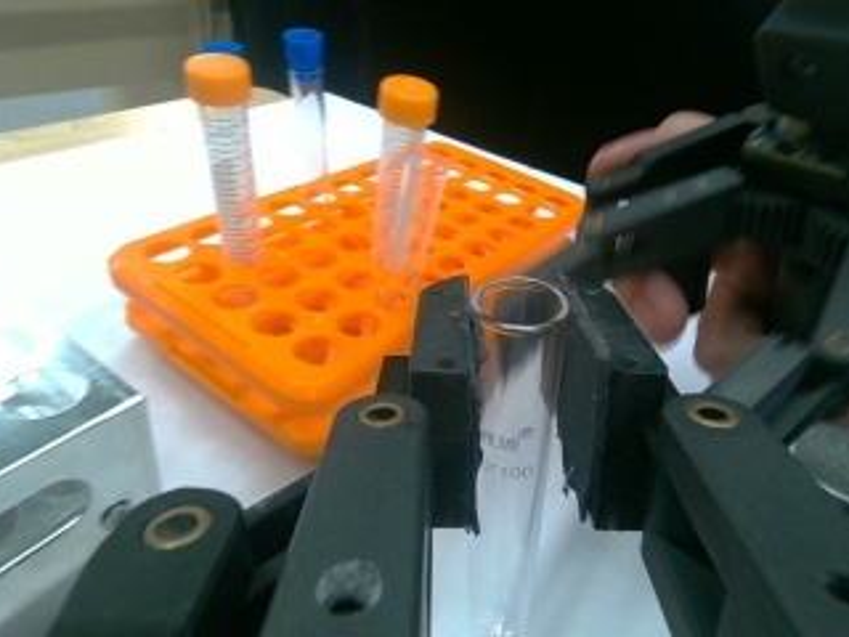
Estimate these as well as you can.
After spinning the image a half circle, would the orange plastic rack at (277, 327) lie right or left of centre?
right
Turning the photo upside down by flipping it top to bottom, on which side would the orange plastic rack at (277, 327) appear, right or left?
left
